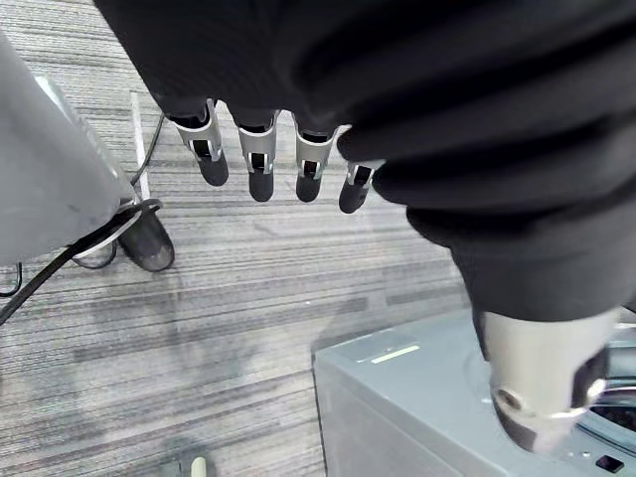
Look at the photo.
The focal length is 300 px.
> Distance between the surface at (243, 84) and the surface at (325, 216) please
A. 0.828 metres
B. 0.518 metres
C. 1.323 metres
B
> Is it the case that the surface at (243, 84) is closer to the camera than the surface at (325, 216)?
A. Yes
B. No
A
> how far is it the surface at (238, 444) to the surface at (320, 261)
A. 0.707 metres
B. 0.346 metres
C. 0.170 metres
B
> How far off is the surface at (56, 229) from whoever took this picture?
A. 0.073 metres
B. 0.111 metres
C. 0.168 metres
C
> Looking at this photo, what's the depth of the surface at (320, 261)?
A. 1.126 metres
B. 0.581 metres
B
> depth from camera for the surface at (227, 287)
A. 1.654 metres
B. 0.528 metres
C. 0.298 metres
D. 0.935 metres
B
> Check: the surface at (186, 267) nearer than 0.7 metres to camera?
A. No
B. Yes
B
